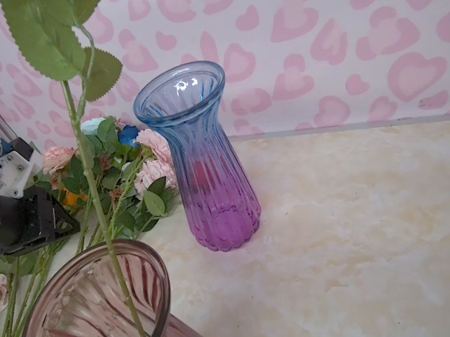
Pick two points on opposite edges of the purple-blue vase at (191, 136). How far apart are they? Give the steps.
Real size ~ 22.5 cm
Opposite edges: (173, 68), (221, 250)
Apparent size = sqrt((221 - 173)**2 + (250 - 68)**2) = 188 px
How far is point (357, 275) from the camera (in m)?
0.360
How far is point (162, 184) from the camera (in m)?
0.519
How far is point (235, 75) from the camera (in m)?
0.544
